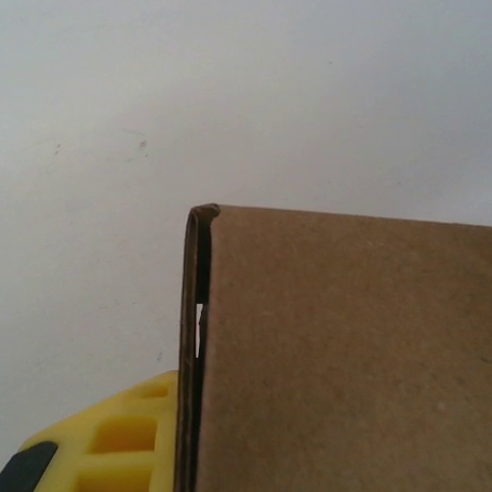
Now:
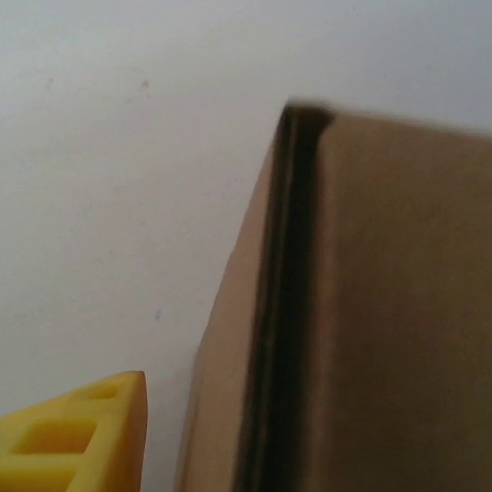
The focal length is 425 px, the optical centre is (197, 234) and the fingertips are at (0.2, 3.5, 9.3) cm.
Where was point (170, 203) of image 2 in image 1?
[168, 253]
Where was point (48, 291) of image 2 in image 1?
[61, 339]
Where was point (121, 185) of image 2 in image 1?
[124, 239]
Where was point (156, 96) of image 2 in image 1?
[154, 154]
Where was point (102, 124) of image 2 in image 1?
[105, 184]
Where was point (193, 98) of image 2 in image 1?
[187, 154]
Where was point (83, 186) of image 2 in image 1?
[90, 242]
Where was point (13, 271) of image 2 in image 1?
[30, 322]
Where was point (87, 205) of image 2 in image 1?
[94, 259]
